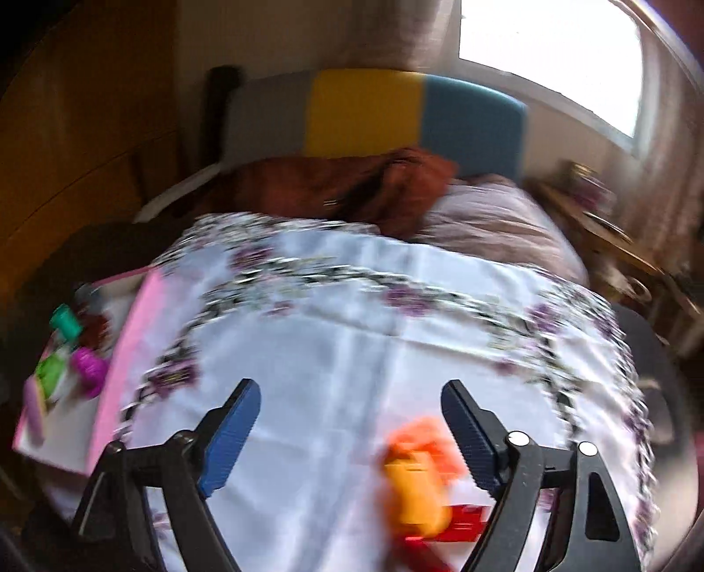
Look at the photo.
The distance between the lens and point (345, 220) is 60.6 cm.
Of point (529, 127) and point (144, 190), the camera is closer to point (529, 127).
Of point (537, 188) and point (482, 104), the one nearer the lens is point (482, 104).
